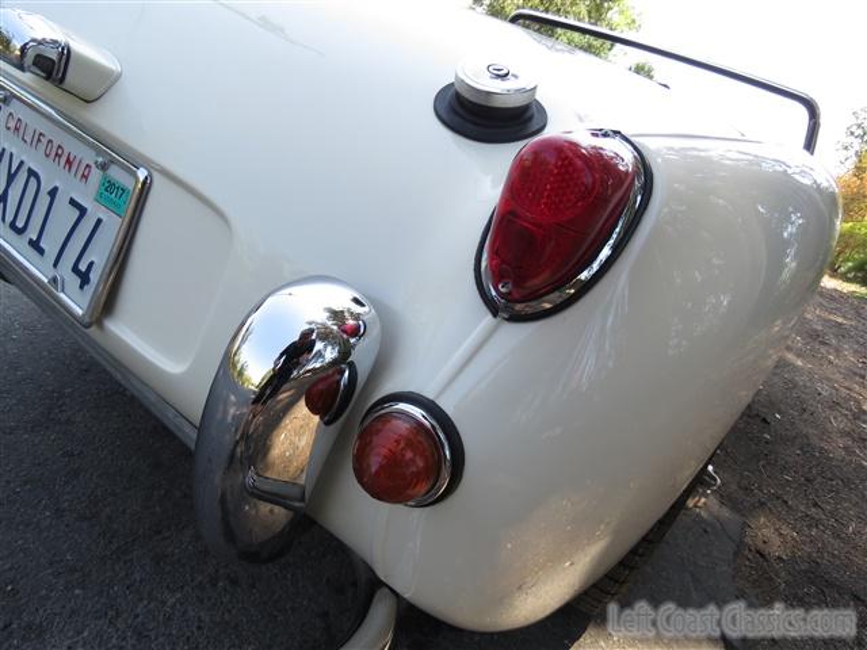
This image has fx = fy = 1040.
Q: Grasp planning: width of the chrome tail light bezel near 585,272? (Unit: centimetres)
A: 10.2cm.
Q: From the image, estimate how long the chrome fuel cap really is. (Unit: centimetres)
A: 6.3cm.
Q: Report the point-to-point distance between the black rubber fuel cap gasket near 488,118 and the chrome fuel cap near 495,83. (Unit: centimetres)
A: 2.7cm.
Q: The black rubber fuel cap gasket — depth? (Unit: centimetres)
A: 80.9cm.
